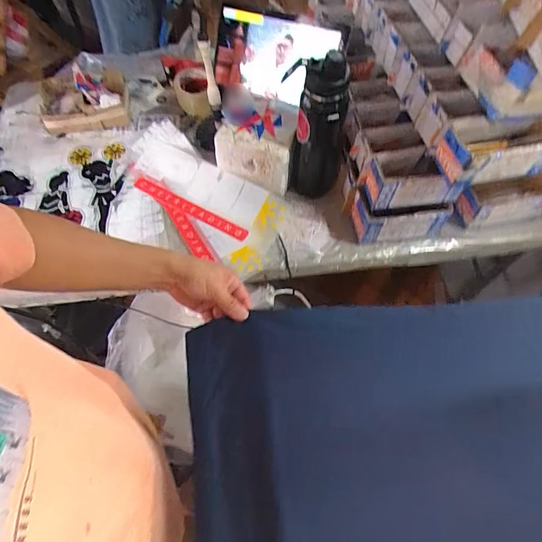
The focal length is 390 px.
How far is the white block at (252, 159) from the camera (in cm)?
72.3
